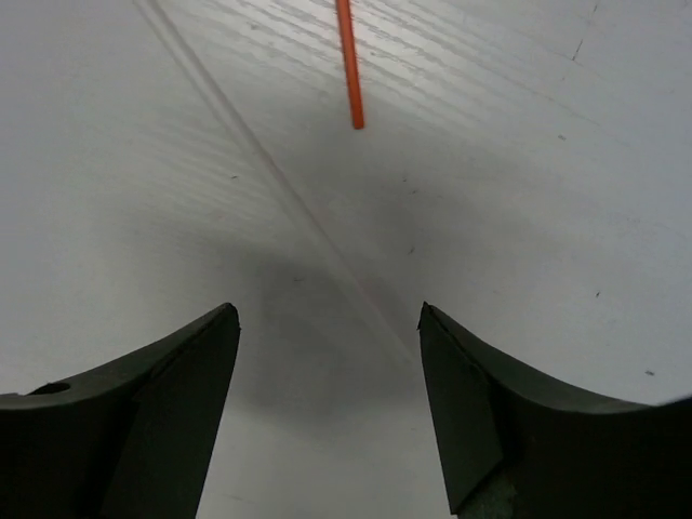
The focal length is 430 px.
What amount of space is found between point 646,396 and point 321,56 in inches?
8.32

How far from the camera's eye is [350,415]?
0.204m

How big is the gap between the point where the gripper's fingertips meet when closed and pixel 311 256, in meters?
0.034

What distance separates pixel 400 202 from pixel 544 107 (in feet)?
0.207

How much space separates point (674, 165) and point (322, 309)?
0.495ft

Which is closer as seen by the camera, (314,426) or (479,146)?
(479,146)

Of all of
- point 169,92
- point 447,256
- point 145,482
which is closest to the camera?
point 145,482

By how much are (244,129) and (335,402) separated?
129 millimetres

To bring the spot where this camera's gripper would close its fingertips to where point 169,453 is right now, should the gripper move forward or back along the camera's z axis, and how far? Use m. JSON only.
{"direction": "back", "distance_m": 0.059}

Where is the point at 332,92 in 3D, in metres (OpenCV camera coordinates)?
(-0.005, -0.063, 0.153)

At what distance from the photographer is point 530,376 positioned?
0.084m

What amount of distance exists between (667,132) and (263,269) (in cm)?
16.6

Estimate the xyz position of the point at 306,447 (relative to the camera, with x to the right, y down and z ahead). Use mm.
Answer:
(-20, 91, 211)

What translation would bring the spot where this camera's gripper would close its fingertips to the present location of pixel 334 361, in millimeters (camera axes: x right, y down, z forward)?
(1, 27, 44)

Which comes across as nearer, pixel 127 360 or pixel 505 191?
pixel 127 360

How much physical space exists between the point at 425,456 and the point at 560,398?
163 millimetres

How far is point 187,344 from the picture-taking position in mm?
102

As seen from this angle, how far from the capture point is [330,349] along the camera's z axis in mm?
191

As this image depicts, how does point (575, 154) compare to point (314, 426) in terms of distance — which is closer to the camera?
point (575, 154)

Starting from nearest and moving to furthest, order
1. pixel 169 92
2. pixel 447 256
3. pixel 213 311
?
pixel 213 311
pixel 169 92
pixel 447 256

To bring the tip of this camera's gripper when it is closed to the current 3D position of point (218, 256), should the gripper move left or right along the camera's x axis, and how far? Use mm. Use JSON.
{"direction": "left", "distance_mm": 46}

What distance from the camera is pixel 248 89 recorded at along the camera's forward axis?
0.153 meters

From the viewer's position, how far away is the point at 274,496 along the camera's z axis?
0.734ft

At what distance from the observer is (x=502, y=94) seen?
0.153 m

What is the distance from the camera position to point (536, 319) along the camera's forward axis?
0.610 feet

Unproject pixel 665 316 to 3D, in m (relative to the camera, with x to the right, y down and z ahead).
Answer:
(0.142, 0.022, 0.186)

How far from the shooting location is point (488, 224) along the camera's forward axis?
0.560ft
